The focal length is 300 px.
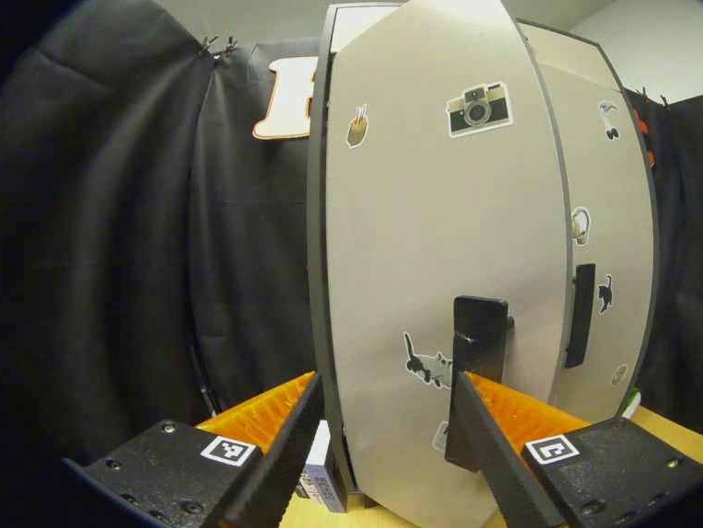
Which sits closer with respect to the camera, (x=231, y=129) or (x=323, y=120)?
(x=323, y=120)

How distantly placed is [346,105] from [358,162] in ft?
0.290

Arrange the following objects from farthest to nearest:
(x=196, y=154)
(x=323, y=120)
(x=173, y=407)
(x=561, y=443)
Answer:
(x=196, y=154)
(x=173, y=407)
(x=323, y=120)
(x=561, y=443)

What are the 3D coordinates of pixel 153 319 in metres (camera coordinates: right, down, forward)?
(-0.438, 0.142, 0.530)

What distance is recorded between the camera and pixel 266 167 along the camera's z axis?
26.65 inches

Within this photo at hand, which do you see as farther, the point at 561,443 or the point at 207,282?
the point at 207,282

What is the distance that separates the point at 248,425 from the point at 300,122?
71.4 centimetres

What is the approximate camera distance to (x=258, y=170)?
26.75 inches

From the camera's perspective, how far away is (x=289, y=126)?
0.638m

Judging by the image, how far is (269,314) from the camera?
2.376 feet

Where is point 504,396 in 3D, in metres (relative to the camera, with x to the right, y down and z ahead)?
(0.067, 0.071, 0.108)

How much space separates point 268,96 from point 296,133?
0.173 meters

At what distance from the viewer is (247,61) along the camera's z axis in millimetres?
638

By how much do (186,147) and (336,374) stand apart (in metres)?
0.688

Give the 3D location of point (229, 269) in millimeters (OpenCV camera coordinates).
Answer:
(-315, 20, 709)

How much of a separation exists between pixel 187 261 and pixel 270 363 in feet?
1.217

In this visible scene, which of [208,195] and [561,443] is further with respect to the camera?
[208,195]

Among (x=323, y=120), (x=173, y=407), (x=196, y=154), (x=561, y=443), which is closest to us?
(x=561, y=443)

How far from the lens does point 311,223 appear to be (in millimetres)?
322

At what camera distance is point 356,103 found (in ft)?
0.863

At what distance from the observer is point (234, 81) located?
2.124ft

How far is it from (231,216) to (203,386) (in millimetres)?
524

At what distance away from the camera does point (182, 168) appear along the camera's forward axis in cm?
61.0
